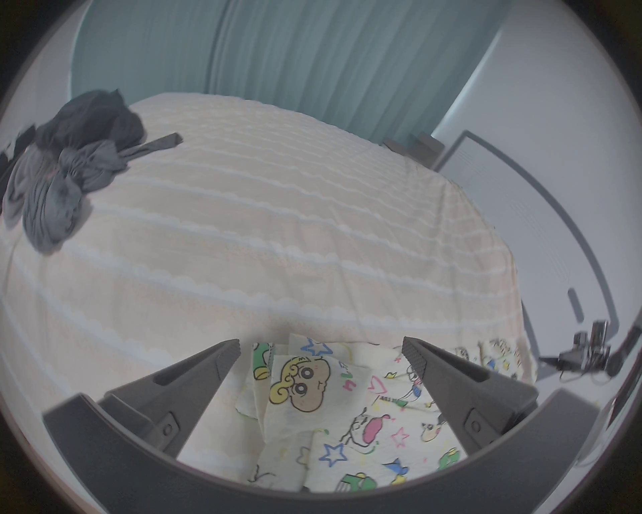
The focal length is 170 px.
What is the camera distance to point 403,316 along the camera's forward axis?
0.765 feet

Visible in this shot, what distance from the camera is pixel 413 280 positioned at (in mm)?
288

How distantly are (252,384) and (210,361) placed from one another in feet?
0.308

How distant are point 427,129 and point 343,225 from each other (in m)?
1.659

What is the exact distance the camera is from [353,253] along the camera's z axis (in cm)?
26.9

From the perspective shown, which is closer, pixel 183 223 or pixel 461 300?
pixel 183 223

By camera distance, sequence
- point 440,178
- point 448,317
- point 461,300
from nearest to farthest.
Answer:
1. point 448,317
2. point 461,300
3. point 440,178

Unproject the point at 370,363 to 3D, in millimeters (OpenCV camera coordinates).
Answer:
(51, 107, 155)

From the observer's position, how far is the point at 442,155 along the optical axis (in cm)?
106.4

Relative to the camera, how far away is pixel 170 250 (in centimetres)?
16.3

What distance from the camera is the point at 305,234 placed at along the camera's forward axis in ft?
0.841

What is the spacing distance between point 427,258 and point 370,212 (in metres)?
0.166

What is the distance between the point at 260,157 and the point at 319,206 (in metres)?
0.193

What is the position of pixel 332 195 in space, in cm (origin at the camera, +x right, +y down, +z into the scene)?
(2.6, -12.9, 35.2)

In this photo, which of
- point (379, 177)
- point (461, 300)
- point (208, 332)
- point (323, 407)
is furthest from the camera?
point (379, 177)

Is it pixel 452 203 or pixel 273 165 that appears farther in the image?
pixel 452 203

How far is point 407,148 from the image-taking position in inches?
53.12

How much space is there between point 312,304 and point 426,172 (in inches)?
36.18

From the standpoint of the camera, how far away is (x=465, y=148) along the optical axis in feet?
2.839

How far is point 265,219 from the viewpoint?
24.5cm

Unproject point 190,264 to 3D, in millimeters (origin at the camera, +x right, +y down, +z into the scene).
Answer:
(-145, 8, 165)

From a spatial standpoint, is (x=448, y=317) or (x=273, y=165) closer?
(x=448, y=317)

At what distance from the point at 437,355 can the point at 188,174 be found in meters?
0.388
